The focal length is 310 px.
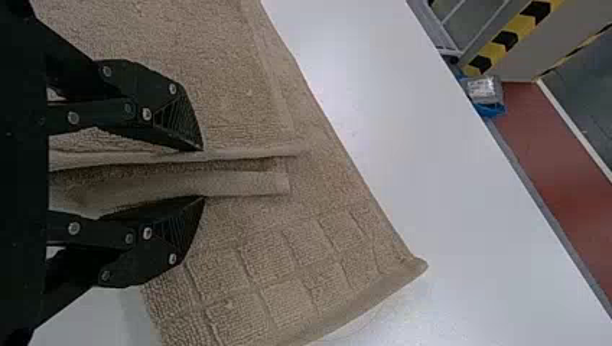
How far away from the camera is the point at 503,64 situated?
79.58 inches

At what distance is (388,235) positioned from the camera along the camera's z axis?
247 mm

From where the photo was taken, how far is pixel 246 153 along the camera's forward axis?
229 mm

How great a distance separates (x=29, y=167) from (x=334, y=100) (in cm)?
24.1

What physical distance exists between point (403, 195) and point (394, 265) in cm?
6.7

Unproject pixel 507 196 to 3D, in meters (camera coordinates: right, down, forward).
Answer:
(0.205, 0.026, 0.324)

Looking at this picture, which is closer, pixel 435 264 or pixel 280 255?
pixel 280 255

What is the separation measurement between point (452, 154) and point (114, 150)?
30.1 centimetres

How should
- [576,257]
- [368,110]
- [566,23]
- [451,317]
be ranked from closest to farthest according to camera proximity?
[451,317], [368,110], [576,257], [566,23]

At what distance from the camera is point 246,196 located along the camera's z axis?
0.725 feet

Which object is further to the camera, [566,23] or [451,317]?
[566,23]

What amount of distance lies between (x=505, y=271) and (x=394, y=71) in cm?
23.4

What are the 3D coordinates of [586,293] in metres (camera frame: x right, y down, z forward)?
(0.265, 0.117, 0.299)

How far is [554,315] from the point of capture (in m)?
0.272

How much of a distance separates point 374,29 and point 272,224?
0.959ft

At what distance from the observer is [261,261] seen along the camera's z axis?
7.97 inches

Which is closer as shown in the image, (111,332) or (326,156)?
(111,332)

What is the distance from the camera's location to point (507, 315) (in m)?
0.254

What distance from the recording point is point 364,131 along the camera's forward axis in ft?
0.965

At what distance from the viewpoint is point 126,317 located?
0.162m

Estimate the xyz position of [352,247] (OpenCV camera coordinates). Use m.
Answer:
(0.031, 0.056, 0.231)

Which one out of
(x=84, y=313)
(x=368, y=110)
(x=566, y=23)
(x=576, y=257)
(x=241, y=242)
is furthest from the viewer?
(x=566, y=23)

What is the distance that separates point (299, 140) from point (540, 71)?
271.7 centimetres
